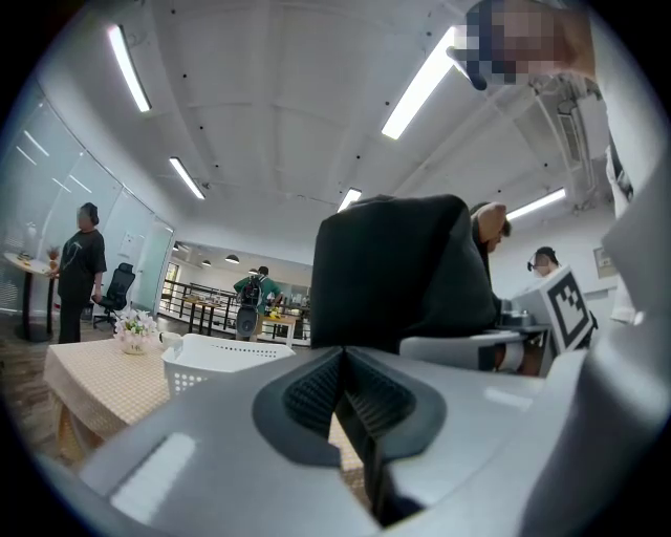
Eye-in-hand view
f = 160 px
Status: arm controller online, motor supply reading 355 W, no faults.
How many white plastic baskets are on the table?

There is one white plastic basket on the table.

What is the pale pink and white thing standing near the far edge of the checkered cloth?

A bunch of flowers

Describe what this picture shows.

A gripper's view of a bright indoor workspace with a dark piece of fabric near the jaws, a cloth-covered table, and several people standing around the room.

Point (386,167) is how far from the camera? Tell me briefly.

Around 2.49 meters.

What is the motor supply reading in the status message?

The motor supply reading is 355 W.

